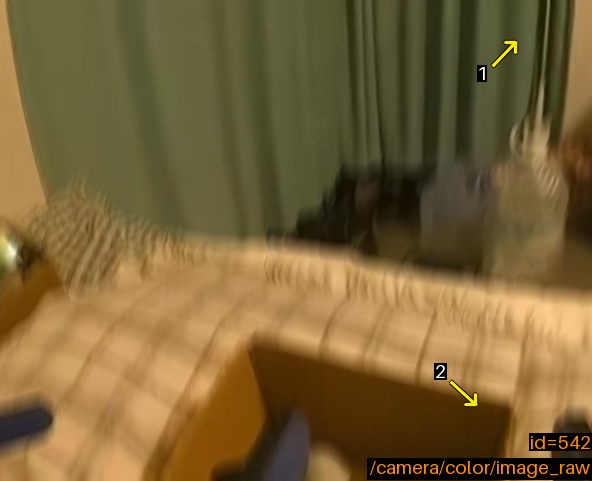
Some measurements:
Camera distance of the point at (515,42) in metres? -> 1.92 m
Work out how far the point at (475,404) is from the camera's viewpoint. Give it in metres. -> 0.29 m
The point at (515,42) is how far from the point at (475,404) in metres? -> 2.02 m
